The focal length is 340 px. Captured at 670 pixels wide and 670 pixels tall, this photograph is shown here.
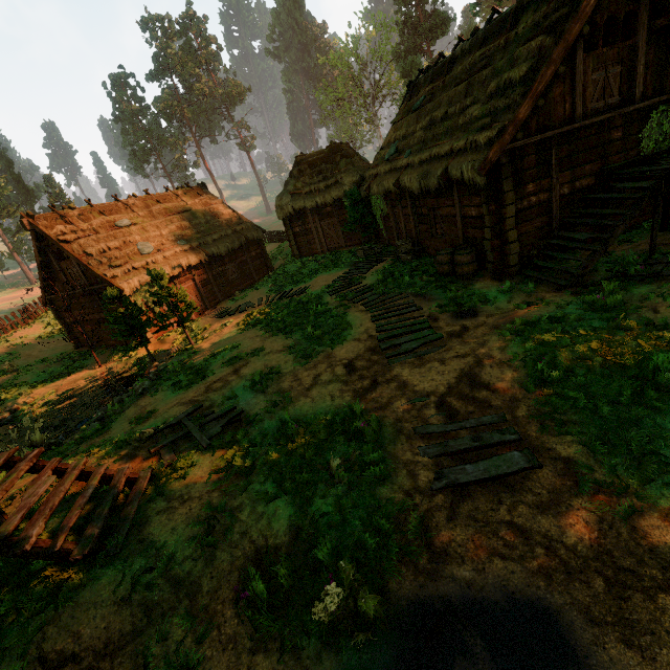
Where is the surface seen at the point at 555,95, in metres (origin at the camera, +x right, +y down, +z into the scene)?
(6.33, -6.87, 9.62)

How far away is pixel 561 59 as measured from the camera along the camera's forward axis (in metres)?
8.77

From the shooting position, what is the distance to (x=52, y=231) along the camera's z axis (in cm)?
1755

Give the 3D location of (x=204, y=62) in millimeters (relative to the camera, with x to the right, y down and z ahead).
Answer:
(-24402, -51057, 62719)

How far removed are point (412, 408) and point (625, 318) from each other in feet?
15.1

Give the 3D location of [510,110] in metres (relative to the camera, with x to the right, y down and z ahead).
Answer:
(4.91, -6.29, 9.38)

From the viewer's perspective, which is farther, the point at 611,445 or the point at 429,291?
the point at 429,291

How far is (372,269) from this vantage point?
1612 centimetres

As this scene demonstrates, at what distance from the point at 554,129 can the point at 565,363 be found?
8.21m

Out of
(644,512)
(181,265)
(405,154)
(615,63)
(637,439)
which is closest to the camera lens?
(644,512)

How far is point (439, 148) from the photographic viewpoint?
12.1 metres

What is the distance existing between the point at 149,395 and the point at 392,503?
9907mm

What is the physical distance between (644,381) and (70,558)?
8624 mm

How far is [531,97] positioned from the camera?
895 cm

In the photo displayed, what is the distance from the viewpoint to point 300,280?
19.9 metres

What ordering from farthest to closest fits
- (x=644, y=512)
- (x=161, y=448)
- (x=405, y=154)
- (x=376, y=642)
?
(x=405, y=154), (x=161, y=448), (x=644, y=512), (x=376, y=642)

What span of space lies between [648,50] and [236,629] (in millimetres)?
16580

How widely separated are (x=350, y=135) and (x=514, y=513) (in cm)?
7424

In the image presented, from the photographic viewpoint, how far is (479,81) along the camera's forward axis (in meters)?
11.6

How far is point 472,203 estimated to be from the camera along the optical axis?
440 inches

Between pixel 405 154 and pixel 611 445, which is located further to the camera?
pixel 405 154

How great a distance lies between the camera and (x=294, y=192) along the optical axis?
881 inches

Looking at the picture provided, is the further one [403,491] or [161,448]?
[161,448]
